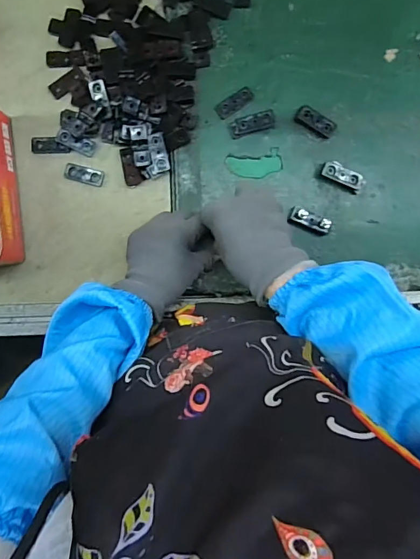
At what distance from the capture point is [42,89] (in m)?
0.527

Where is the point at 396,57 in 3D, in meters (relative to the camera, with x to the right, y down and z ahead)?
(0.241, -0.292, 0.544)

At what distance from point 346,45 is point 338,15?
1.63 inches

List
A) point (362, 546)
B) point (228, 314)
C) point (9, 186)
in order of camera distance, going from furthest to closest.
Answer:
1. point (9, 186)
2. point (228, 314)
3. point (362, 546)

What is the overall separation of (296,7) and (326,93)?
12.1cm

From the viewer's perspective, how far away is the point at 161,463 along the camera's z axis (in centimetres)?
23.4

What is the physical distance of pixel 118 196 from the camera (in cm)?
54.3

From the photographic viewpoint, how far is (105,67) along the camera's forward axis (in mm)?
512

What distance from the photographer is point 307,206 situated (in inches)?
21.78

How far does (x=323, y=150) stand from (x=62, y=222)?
34.9 cm

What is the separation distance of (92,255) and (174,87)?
241mm

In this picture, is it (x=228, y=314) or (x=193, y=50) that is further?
(x=193, y=50)

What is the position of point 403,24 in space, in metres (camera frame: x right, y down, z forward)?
(0.251, -0.336, 0.541)

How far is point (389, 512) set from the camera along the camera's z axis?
21.2 centimetres

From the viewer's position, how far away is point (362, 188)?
55.0 cm

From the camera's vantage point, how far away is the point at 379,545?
0.202 m

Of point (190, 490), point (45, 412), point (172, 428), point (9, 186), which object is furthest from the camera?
point (9, 186)

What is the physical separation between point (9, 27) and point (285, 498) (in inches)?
24.21

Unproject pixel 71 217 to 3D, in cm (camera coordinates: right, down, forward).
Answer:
(-18.1, -8.3, 54.0)

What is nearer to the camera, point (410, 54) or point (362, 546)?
point (362, 546)

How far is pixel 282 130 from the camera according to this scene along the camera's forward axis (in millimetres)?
541

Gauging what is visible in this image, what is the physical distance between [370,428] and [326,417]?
0.088 ft

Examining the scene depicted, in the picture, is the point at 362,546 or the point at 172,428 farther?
the point at 172,428
